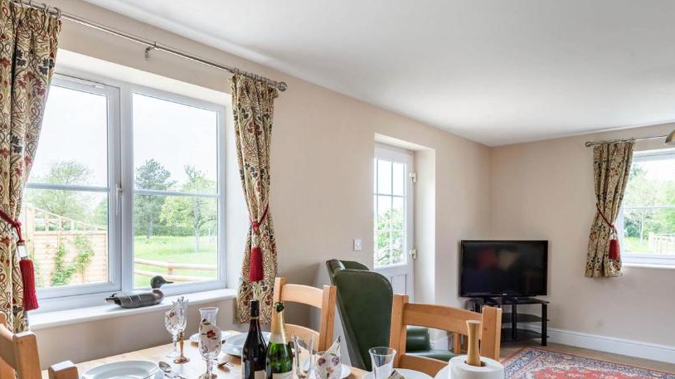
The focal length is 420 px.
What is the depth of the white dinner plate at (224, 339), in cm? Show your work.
Edges: (189, 338), (242, 333)
Actual size: about 25.3 cm
Size in the image = sqrt((242 - 189)^2 + (338 - 333)^2) = 53 px
Distance from the camera = focal length * actual size / size in the image = 420 * 25.3 / 53 = 200.5 cm
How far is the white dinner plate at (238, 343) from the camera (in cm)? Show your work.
Edges: (223, 352), (268, 331)
Actual size: about 21.7 cm
Size in the image = sqrt((268 - 223)^2 + (352 - 331)^2) = 50 px
Distance from the camera = focal length * actual size / size in the image = 420 * 21.7 / 50 = 182.3 cm
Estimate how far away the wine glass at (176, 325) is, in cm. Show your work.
Edges: (176, 297), (176, 363)
Actual size: about 27.5 cm
Size in the image = 363 - 297 = 66 px
Distance from the camera = focal length * actual size / size in the image = 420 * 27.5 / 66 = 175.0 cm
